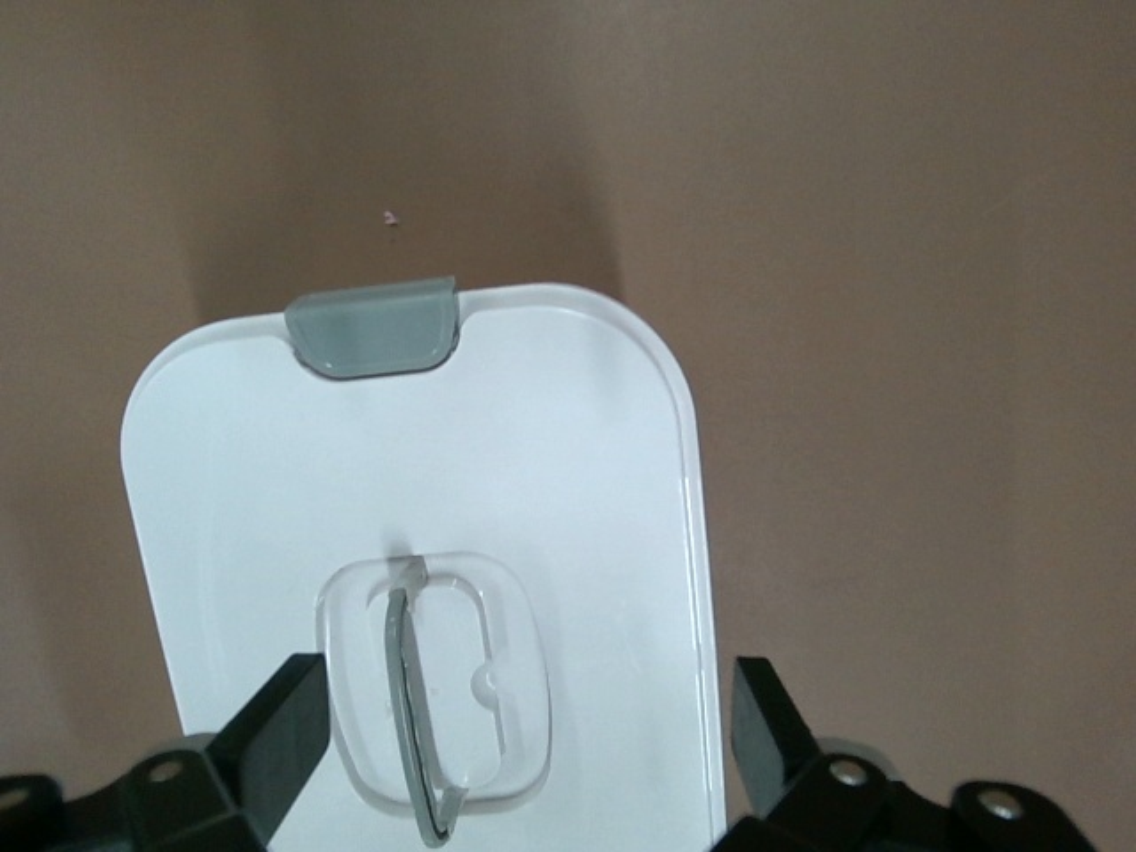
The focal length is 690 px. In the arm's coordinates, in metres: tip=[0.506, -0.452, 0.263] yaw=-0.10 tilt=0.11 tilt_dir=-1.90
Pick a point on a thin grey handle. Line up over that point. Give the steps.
Thin grey handle: at (435, 812)
Going straight down, the gripper lands at: (554, 533)
Offset right in the picture ≈ -0.055 m
Offset up in the picture ≈ -0.123 m
Picture right, in the arm's axes = (cos(yaw), sin(yaw)) = (cos(-0.10), sin(-0.10)) = (0.995, -0.100)
Picture up, in the arm's axes = (-sin(yaw), cos(yaw)) = (0.100, 0.995)
Move = offset right × picture right + offset up × picture up = -0.055 × (0.995, -0.100) + (-0.123) × (0.100, 0.995) = (-0.067, -0.117) m
Target = tip + move = (0.506, -0.452) + (-0.067, -0.117) = (0.439, -0.569) m
Distance to move = √((-0.067)² + (-0.117)²) = 0.135 m
Lined up before the move (within 0.02 m)? 0.135 ≥ 0.02, so no
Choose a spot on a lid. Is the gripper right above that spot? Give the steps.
Lid: at (471, 524)
Going straight down, the gripper lands at: (554, 533)
Offset right in the picture ≈ -0.035 m
Offset up in the picture ≈ 0.004 m
Picture right, in the arm's axes = (cos(yaw), sin(yaw)) = (cos(-0.10), sin(-0.10)) = (0.995, -0.100)
Picture up, in the arm's axes = (-sin(yaw), cos(yaw)) = (0.100, 0.995)
Move = offset right × picture right + offset up × picture up = -0.035 × (0.995, -0.100) + 0.004 × (0.100, 0.995) = (-0.034, 0.007) m
Target = tip + move = (0.506, -0.452) + (-0.034, 0.007) = (0.472, -0.445) m
Distance to move = √((-0.034)² + 0.007²) = 0.035 m
Lined up (within 0.02 m)? 0.035 ≥ 0.02, so no
